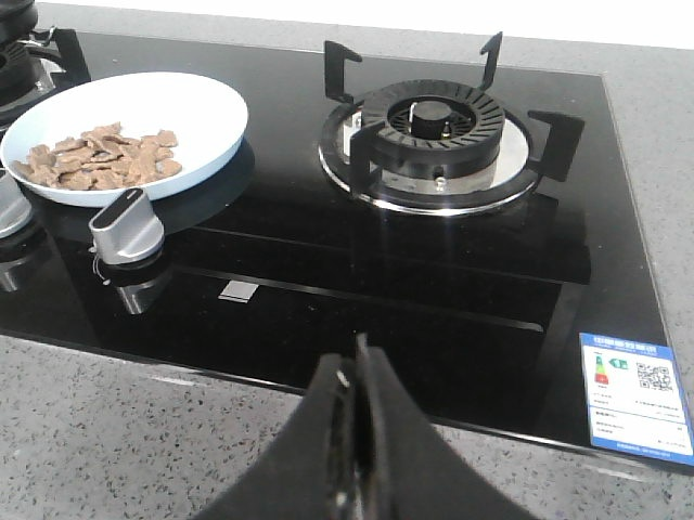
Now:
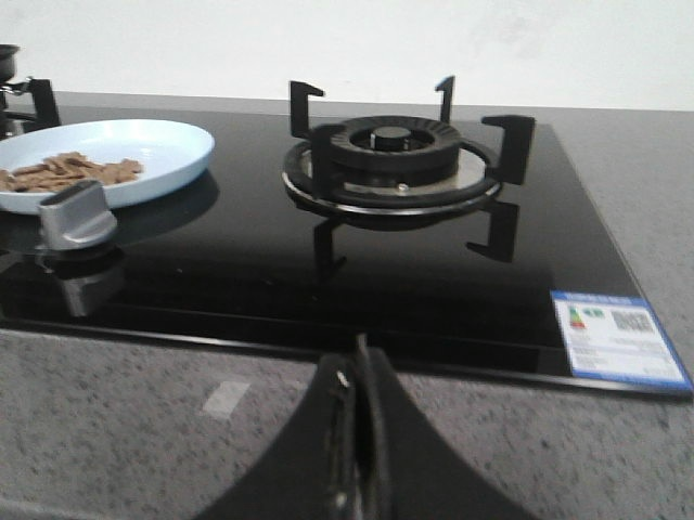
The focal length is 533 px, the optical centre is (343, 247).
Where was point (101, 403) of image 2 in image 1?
[172, 443]
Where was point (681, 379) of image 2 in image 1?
[690, 453]
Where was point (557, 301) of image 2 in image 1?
[586, 347]
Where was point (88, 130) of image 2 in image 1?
[119, 85]
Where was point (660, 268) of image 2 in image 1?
[691, 296]
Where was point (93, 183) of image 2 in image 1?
[139, 193]
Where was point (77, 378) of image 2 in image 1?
[148, 412]
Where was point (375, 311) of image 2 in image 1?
[412, 349]
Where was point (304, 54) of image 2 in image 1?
out of view
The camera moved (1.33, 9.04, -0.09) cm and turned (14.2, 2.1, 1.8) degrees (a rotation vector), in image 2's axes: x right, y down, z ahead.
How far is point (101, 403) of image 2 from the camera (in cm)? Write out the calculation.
In image 1: (172, 443)
Lens distortion: small
Corrected for the turn = (172, 443) rotated by (-14.2, -2.1, -1.8) degrees = (134, 623)
Shift in y = 623 - 403 = 220 px
Pixels from centre = 623 - 247 = 376 px
Depth = (focal length * move down - pixels from centre * move ahead) / shift = (533 * 9.04 - 376 * (-0.09)) / 220 = (4818.32 - (-33.84)) / 220 = 4852.16 / 220 = 22.1 cm
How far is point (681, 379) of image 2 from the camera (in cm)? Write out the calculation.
In image 1: (690, 453)
Lens distortion: small
Corrected for the turn = (690, 453) rotated by (-14.2, -2.1, -1.8) degrees = (717, 604)
Shift in y = 604 - 379 = 225 px
Pixels from centre = 604 - 247 = 357 px
Depth = (focal length * move down - pixels from centre * move ahead) / shift = (533 * 9.04 - 357 * (-0.09)) / 225 = (4818.32 - (-32.13)) / 225 = 4850.45 / 225 = 21.6 cm
